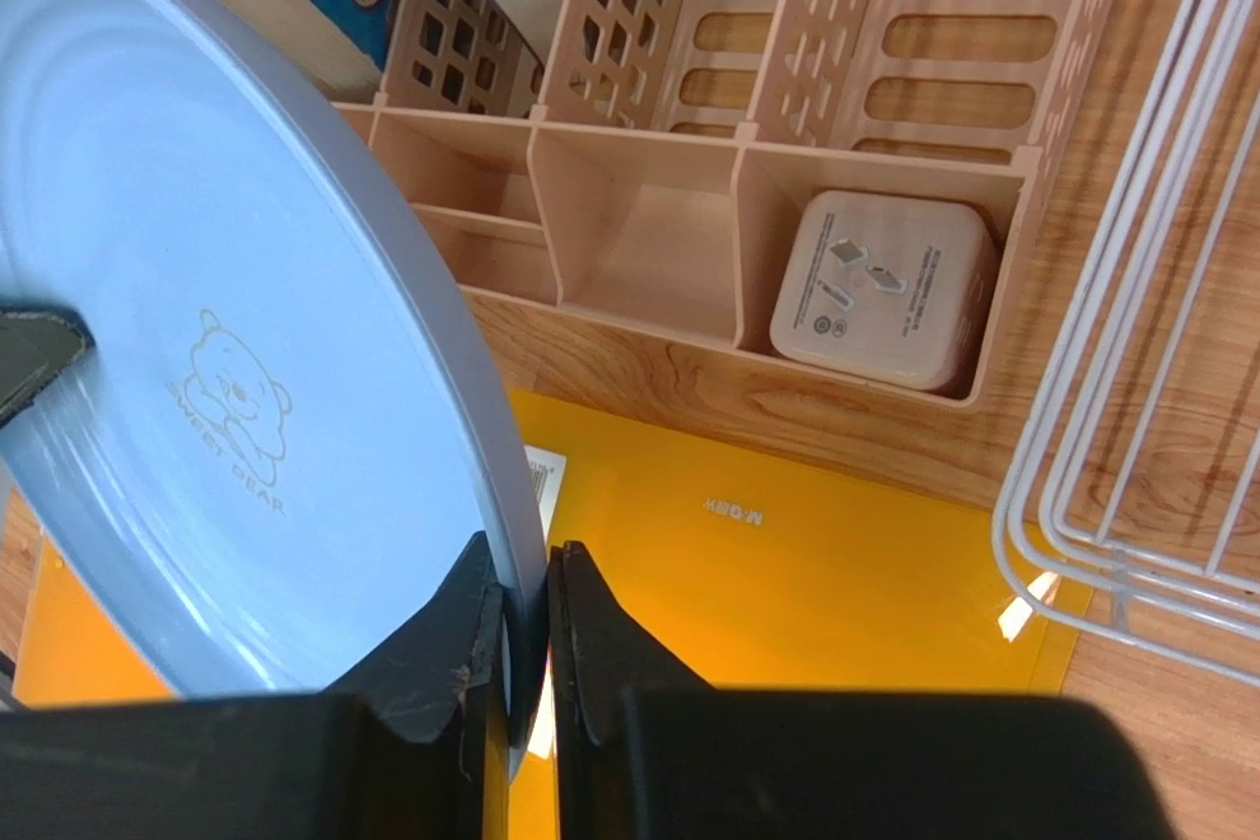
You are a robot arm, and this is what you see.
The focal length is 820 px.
1. gripper aperture needed for the small white box @ <892, 262> (inches)? Number only.
2.5
2. Along the viewing direction, how far away is the light blue plate @ <265, 460> (inches)? Number only.
7.6
3. how far is the small white box @ <892, 262> from the light blue plate @ <265, 460> in real life
(in inches) Number only.
7.8
